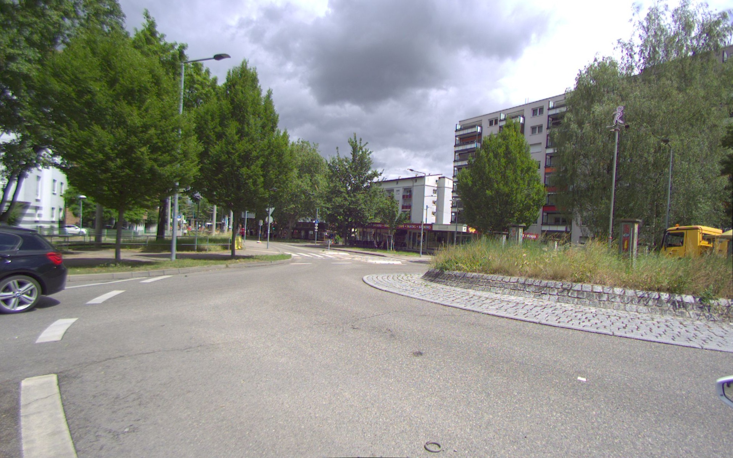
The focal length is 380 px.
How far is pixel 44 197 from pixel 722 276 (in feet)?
159

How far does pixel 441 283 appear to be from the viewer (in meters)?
9.88

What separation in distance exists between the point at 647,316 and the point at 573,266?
225 centimetres

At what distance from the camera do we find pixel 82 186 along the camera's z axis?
11331 mm

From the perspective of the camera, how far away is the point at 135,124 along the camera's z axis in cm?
1088

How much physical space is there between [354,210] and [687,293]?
44.1 m

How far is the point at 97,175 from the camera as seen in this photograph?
35.5 feet

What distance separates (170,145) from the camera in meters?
12.0

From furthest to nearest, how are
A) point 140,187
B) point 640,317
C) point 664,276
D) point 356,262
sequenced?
point 356,262 → point 140,187 → point 664,276 → point 640,317

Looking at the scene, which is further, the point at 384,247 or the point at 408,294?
the point at 384,247

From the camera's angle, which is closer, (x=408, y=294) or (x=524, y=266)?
(x=408, y=294)

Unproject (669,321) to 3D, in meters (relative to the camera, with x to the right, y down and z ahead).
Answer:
(4.88, 1.40, 6.10)

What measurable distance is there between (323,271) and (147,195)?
257 inches

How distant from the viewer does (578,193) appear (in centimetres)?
3303

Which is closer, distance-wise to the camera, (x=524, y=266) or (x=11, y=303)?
(x=11, y=303)

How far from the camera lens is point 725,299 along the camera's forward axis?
678 cm

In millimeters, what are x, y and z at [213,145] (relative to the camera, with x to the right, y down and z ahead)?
(-6657, -3552, 16096)

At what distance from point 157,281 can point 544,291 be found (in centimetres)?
942

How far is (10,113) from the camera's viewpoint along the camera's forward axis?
44.8 ft

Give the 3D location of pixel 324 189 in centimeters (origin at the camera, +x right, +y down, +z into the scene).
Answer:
(-603, -549, 5085)

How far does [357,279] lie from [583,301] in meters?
5.95

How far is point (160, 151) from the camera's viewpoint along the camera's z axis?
458 inches

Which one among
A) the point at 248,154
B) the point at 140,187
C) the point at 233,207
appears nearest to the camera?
the point at 140,187
